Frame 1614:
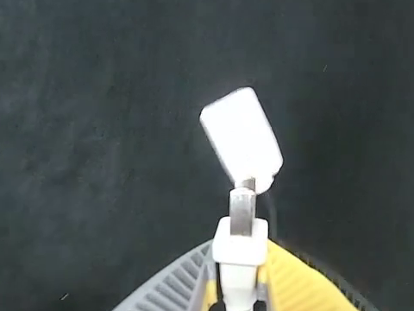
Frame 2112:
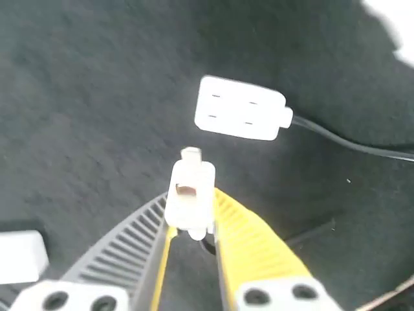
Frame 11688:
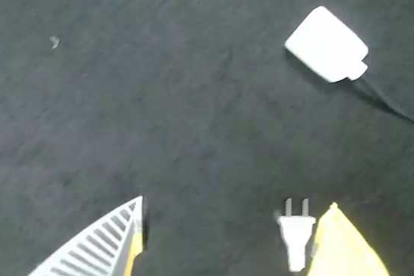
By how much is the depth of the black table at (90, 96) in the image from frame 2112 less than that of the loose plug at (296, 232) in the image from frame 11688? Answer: 3 in
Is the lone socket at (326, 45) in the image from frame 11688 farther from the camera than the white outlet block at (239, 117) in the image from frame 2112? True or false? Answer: true
